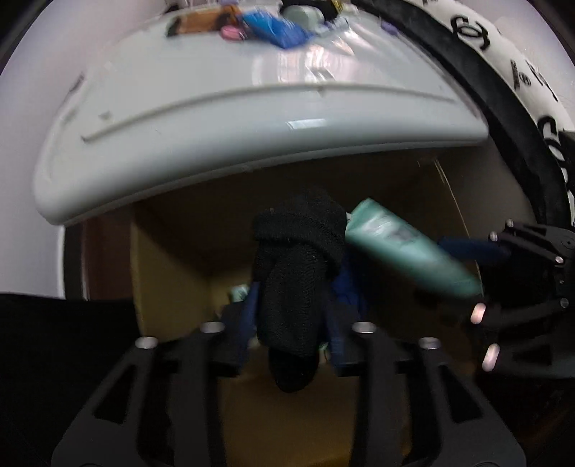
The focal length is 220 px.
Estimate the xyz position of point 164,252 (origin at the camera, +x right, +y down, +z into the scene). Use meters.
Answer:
(-0.149, 0.023, 0.234)

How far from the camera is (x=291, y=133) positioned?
154mm

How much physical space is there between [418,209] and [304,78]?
0.786ft

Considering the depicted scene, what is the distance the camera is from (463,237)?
21.1 centimetres

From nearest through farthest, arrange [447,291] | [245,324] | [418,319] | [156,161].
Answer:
[245,324], [447,291], [156,161], [418,319]

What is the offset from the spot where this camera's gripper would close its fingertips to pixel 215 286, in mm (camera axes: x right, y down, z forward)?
(-153, 75, 304)

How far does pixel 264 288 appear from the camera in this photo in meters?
0.107

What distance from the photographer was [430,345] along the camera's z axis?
0.061 metres

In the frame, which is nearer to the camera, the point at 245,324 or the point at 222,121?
the point at 245,324

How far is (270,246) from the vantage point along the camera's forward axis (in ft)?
0.377

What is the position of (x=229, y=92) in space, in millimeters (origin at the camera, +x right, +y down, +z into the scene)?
(-53, -126, 164)

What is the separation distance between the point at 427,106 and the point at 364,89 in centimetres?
9.7

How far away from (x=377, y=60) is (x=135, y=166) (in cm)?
33.2

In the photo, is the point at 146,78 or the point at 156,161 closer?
the point at 156,161

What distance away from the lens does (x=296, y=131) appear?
0.155 meters

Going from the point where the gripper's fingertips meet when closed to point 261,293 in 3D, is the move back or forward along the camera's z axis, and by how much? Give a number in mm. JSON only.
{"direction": "back", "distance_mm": 25}

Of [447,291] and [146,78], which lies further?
[146,78]

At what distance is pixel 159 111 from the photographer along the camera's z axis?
0.489 feet

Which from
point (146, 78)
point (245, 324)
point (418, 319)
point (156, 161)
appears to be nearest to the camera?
point (245, 324)

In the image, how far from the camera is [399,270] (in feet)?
0.415

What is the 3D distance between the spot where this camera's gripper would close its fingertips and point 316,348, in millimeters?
45

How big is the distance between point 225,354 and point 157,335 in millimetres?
151

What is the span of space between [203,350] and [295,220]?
2.93 inches

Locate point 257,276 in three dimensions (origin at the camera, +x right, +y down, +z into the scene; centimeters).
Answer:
(-1.7, 2.3, 11.5)

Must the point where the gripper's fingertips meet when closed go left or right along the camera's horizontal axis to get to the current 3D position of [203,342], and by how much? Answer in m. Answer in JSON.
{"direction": "left", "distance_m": 0.029}

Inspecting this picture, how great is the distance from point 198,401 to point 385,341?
64mm

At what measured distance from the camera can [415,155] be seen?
0.709 feet
